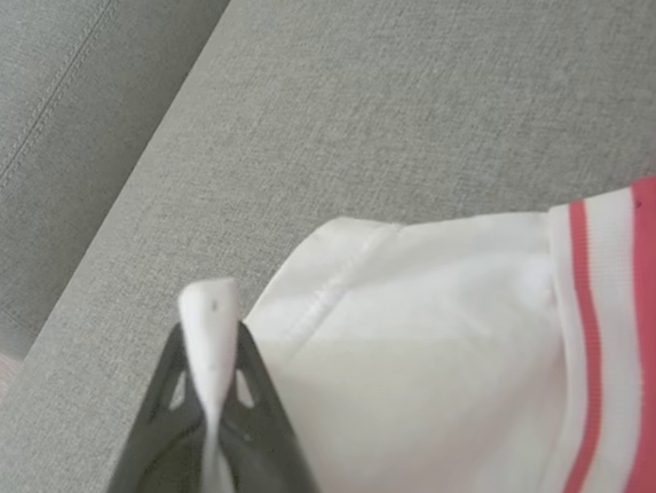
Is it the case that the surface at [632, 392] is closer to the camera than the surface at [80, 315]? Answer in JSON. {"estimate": true}
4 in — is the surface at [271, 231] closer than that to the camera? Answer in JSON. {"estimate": false}
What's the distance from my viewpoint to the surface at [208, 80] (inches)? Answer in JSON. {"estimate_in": 10.7}
